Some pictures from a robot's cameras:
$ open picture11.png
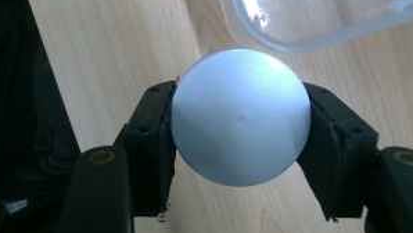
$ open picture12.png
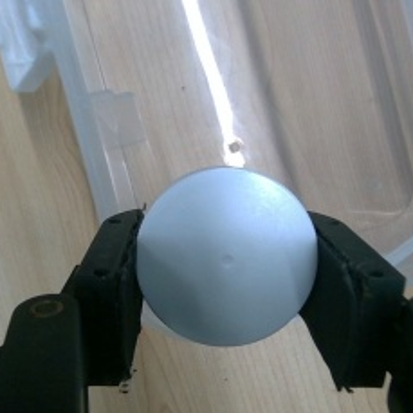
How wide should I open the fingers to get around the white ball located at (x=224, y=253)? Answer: To grasp the white ball located at (x=224, y=253), the gripper must open about 4.0 cm.
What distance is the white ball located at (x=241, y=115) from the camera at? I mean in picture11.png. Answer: The white ball located at (x=241, y=115) appears at a camera distance of 8.5 cm.
